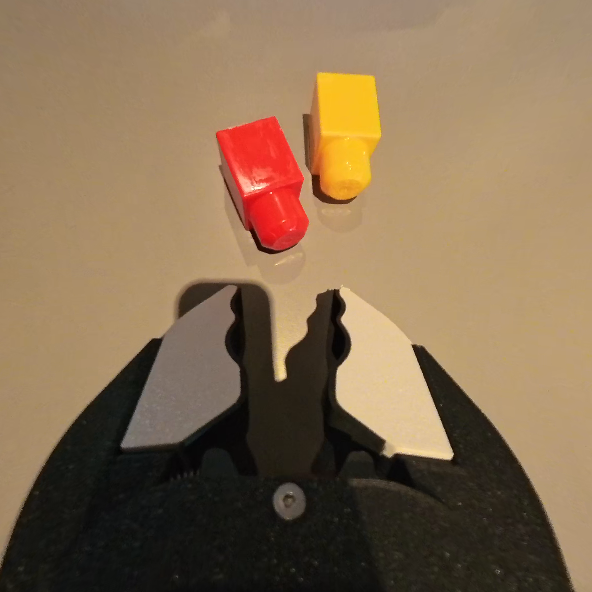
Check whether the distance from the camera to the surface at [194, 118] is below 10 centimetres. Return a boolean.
false
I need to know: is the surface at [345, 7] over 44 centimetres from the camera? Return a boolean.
false
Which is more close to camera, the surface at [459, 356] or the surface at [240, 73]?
Looking at the surface at [459, 356] and the surface at [240, 73], what sits nearer the lens is the surface at [459, 356].
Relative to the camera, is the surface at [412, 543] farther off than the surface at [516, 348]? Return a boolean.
false
